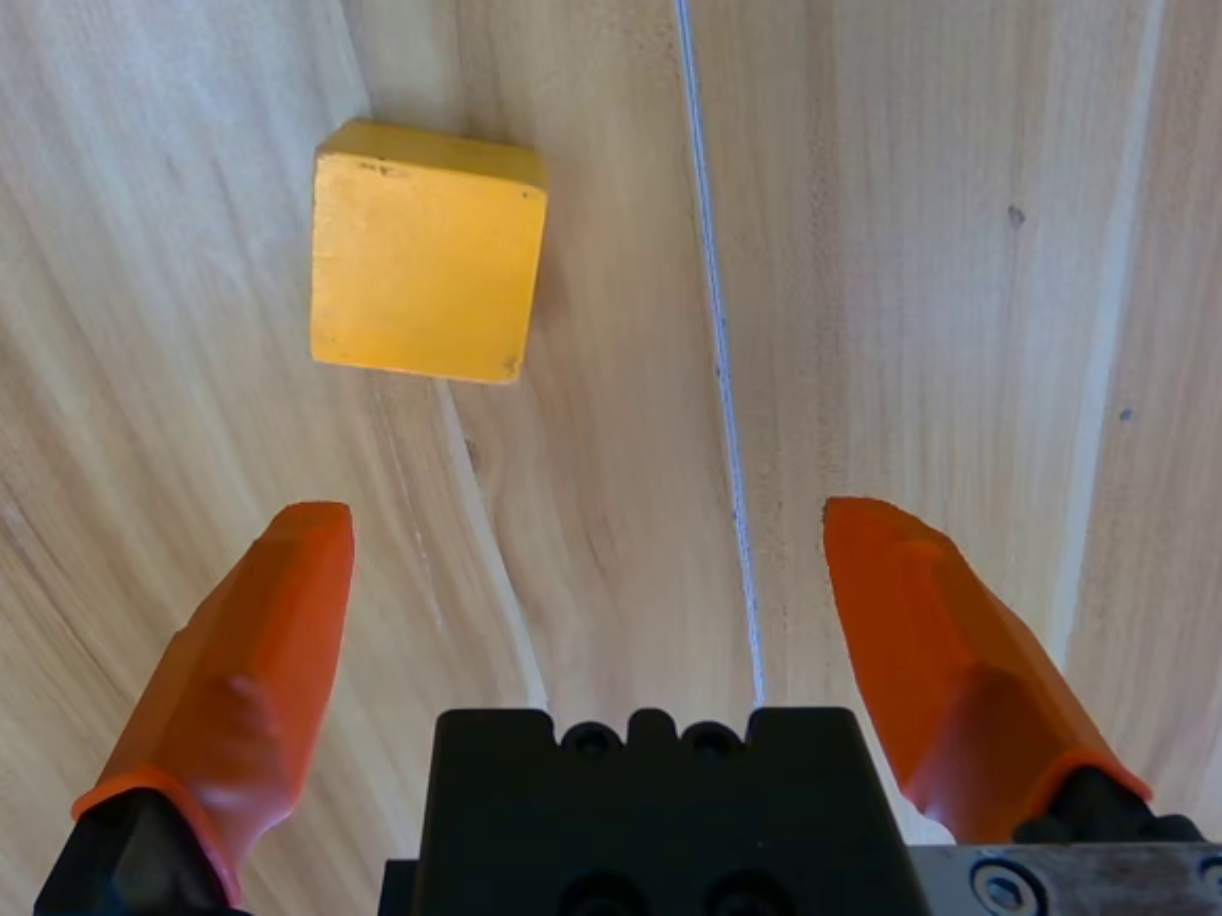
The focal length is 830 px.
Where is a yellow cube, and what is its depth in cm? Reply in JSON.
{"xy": [429, 220], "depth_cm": 14.3}
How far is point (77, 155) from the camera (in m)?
0.17
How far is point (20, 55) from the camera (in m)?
0.16
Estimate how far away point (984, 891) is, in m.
0.07
